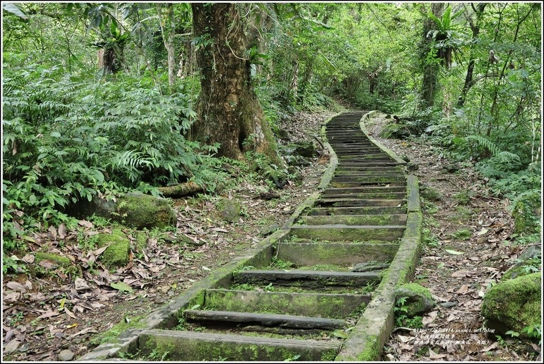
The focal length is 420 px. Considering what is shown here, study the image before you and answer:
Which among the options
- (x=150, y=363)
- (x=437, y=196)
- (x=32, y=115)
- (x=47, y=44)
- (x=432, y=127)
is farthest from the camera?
(x=432, y=127)

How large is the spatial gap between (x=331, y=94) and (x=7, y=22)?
2641 cm

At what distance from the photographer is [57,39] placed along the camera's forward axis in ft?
34.3

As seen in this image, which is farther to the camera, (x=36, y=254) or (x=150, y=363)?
(x=36, y=254)

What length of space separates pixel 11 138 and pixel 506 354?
4896mm

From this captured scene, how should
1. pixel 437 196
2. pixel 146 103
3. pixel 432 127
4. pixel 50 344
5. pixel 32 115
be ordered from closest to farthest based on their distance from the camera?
pixel 50 344
pixel 32 115
pixel 146 103
pixel 437 196
pixel 432 127

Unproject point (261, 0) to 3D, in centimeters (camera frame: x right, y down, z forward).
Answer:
(-10, -175, 408)

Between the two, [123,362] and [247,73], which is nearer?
[123,362]

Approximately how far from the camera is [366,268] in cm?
466

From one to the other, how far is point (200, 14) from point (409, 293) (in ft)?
21.7

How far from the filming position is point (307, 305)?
3.79 meters

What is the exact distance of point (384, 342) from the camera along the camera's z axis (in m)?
3.11

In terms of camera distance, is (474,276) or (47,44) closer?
(474,276)

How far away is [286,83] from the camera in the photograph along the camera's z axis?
17000mm

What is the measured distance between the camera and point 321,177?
9.80m

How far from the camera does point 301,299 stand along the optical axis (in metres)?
3.81

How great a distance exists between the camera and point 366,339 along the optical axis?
2.86 metres

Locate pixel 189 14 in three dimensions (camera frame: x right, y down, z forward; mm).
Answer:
(-1985, -4022, 10133)

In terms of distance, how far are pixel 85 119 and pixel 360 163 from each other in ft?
23.1

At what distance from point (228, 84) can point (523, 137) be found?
5.82 m

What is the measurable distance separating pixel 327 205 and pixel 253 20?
423 cm

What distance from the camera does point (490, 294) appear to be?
316 cm

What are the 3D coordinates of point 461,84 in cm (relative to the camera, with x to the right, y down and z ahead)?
(645, -331, 1437)
